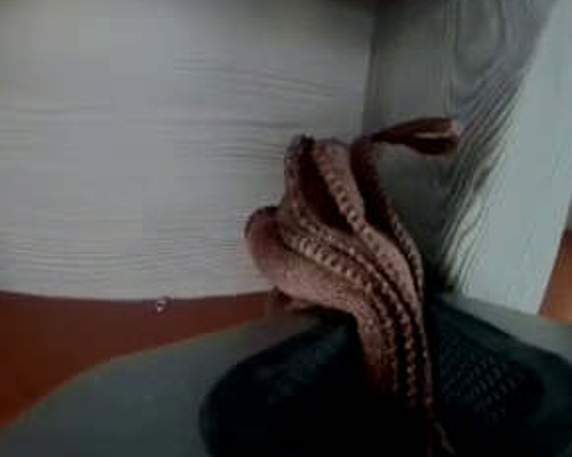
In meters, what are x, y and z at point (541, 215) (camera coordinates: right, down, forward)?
(0.078, 0.001, 0.072)

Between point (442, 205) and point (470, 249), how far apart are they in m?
0.023

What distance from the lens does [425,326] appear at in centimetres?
9.6

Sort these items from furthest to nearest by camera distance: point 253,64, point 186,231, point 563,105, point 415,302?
point 186,231 > point 253,64 > point 415,302 > point 563,105

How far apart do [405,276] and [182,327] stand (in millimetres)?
135

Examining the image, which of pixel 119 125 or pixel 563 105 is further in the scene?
pixel 119 125

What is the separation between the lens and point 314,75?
6.28 inches

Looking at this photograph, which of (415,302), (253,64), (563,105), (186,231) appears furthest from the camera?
(186,231)

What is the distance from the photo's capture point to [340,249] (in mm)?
93

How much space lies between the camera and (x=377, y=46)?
0.488 feet

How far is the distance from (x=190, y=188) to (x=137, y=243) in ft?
0.154

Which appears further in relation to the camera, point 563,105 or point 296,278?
point 296,278

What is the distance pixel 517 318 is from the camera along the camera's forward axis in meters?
0.070

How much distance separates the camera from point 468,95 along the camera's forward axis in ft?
0.288

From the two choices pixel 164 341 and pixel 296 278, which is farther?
pixel 164 341

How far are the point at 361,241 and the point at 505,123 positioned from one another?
61 mm

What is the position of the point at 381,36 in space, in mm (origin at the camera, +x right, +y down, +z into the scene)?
(50, -112, 144)

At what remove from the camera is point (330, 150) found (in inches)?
3.93

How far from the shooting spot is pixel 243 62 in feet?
0.495

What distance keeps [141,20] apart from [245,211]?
0.120 m

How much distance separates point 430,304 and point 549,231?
0.155 feet

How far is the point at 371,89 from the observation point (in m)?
0.161

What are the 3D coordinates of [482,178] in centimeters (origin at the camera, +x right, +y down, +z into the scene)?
(6.7, -1.5, 8.7)
